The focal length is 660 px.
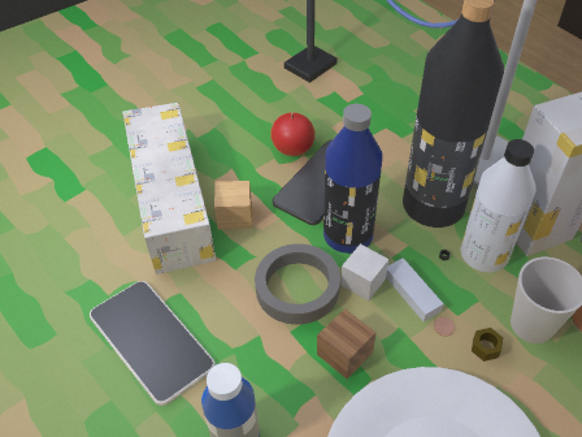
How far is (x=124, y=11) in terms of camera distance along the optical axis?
3.913 ft

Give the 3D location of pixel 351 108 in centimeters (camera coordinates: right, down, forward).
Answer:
(6.6, -11.8, 70.7)

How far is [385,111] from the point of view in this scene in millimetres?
1017

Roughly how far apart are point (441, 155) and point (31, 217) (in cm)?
52.8

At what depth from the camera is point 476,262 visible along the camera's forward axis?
31.81 inches

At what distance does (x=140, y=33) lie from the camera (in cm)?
115.0

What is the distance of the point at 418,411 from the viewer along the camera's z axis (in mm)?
691

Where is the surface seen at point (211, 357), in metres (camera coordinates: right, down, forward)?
(-0.088, 0.154, 0.741)

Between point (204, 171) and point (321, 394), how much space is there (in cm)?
37.4

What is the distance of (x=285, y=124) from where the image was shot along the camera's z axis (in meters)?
0.92

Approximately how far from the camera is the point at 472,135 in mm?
740

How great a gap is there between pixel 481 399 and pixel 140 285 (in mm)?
416

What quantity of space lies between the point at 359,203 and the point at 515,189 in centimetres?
17.9

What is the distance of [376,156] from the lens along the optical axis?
73.2 centimetres

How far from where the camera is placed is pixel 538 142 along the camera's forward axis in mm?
735

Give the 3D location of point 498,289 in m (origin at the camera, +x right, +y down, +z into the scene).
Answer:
(0.259, 0.089, 0.797)
